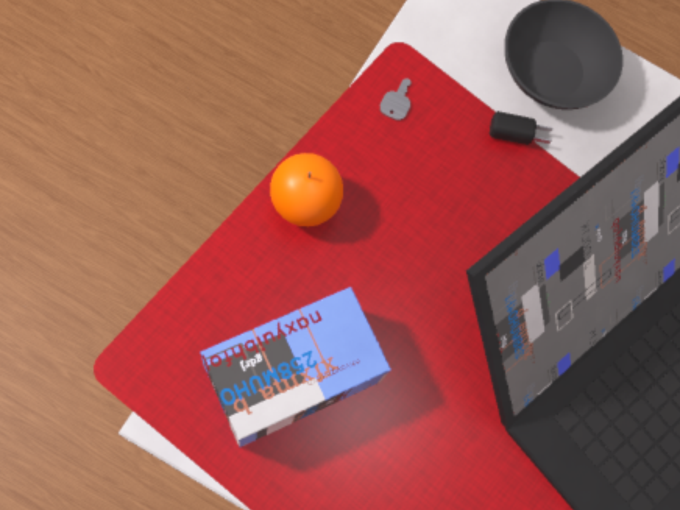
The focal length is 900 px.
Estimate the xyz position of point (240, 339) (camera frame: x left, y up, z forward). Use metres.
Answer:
(0.078, -0.066, 0.710)

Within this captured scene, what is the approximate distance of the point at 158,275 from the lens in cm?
164.4

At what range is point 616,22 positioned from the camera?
1904mm

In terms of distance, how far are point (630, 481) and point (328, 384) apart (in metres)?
0.277

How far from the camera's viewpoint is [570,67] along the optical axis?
881 mm

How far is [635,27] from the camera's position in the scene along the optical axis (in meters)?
1.905

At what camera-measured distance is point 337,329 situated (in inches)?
28.34

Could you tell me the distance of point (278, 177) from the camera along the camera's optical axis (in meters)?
0.769

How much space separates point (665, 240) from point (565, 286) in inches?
5.10

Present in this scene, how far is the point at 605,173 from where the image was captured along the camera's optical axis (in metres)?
0.650

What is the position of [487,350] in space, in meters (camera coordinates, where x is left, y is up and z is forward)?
(-0.112, -0.072, 0.680)

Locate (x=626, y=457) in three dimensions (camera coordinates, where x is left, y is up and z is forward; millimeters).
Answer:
(-246, -174, 761)

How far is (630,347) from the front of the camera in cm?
79.2

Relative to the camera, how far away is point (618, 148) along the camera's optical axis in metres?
0.653
